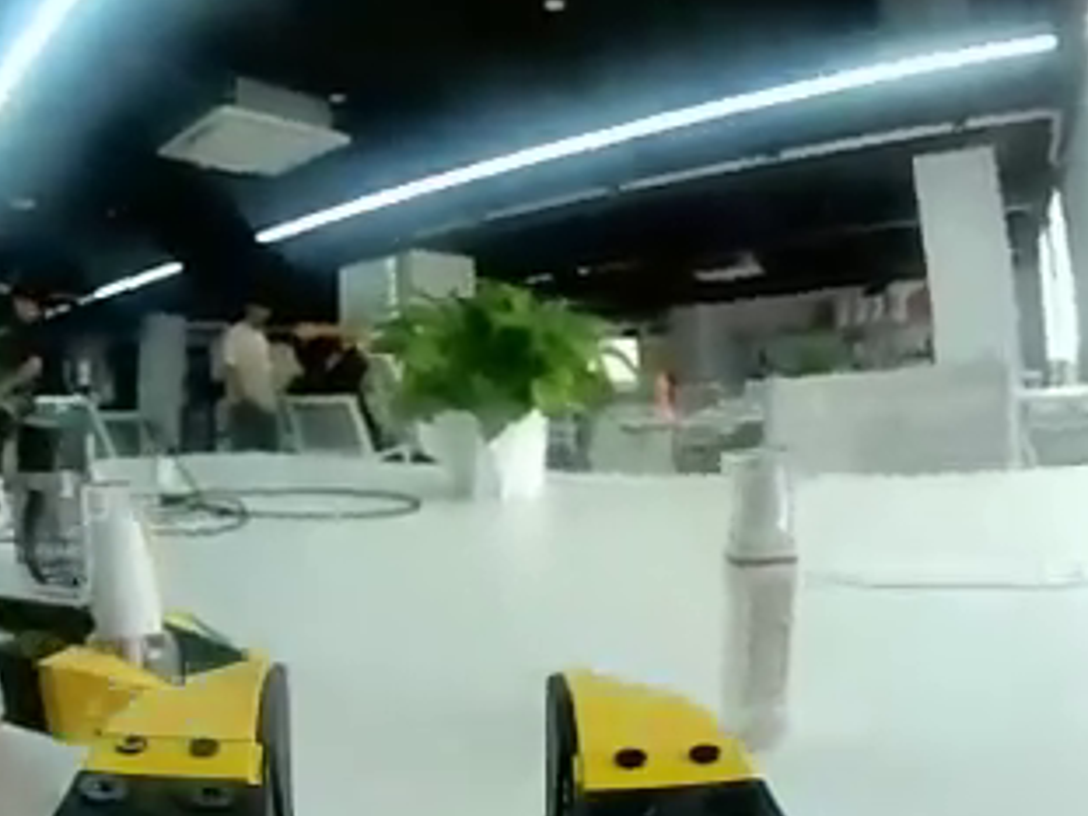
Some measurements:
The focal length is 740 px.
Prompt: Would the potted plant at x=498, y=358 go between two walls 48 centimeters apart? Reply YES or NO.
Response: YES

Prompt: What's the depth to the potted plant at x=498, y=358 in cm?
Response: 97.9 centimeters

